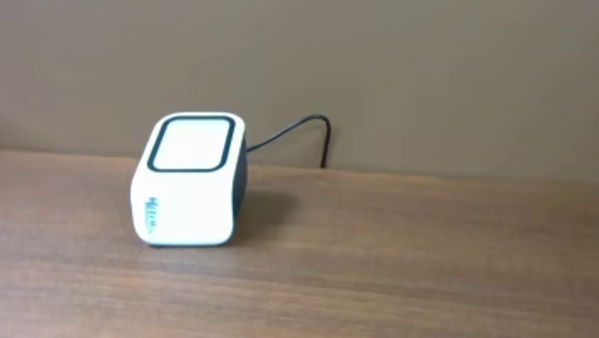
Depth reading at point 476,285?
42.0cm
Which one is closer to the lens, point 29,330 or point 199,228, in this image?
Point 29,330
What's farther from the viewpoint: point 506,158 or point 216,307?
Point 506,158
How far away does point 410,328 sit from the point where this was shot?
37.9cm
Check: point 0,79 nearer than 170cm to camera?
Yes
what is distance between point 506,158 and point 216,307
36.1cm
